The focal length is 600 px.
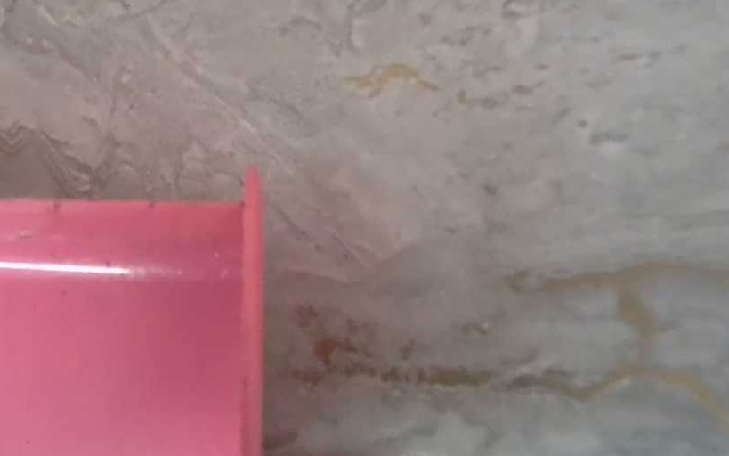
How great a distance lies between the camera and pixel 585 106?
0.11 m

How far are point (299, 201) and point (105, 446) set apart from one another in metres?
0.06

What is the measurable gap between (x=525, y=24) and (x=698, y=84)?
28mm

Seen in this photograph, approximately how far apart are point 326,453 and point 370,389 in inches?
0.61

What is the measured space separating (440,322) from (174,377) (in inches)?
1.97

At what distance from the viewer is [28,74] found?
0.13 meters

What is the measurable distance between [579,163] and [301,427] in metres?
0.07

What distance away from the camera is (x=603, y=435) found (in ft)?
0.37

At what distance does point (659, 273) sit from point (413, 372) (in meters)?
0.04

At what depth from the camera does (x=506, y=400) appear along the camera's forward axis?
116 millimetres

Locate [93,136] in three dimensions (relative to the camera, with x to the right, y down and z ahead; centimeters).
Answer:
(-6.2, -1.9, 12.6)

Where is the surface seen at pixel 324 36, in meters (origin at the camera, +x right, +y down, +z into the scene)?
(-0.008, -0.035, 0.113)

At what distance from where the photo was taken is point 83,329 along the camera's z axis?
0.349 feet

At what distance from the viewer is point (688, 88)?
0.346 feet

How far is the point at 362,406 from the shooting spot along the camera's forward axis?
12.0 cm

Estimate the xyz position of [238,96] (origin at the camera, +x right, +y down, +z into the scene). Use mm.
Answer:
(-26, -25, 118)

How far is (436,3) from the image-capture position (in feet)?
0.36

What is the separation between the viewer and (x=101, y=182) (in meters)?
0.13
